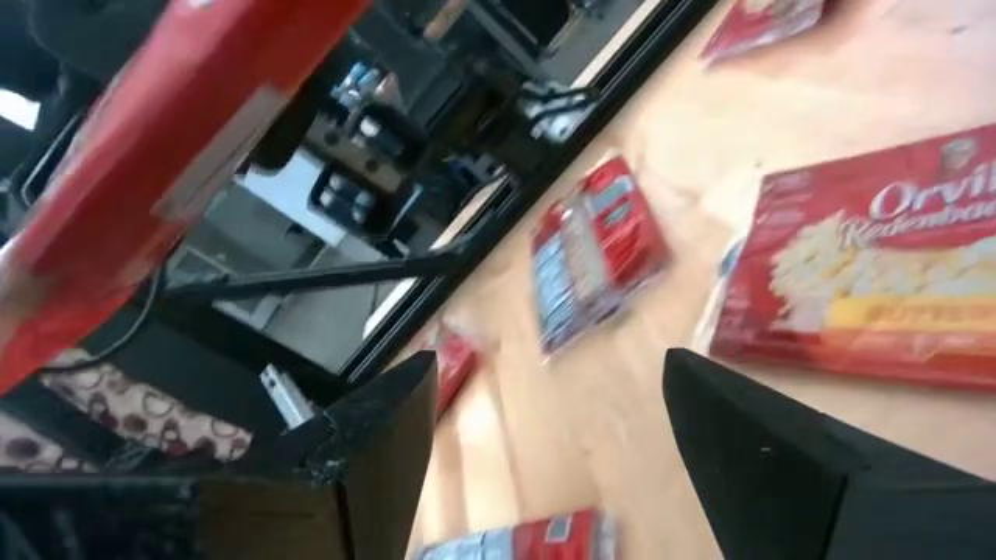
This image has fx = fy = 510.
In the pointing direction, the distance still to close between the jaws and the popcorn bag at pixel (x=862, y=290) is 3.3 inches.
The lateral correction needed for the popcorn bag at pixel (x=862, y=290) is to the right.
